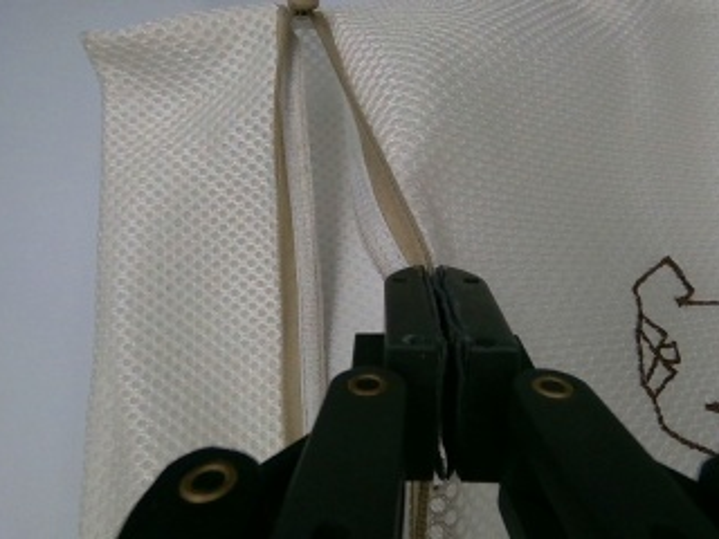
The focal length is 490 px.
Q: Can you see whether the point at 412,248 or the point at 349,423 is farther from the camera?
A: point at 412,248
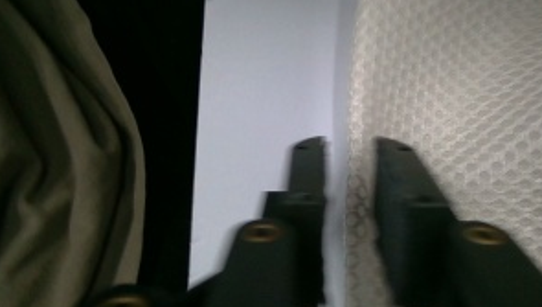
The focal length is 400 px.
Q: Can you see whether the point at 258,151 or the point at 103,50 is farther from the camera?
A: point at 103,50
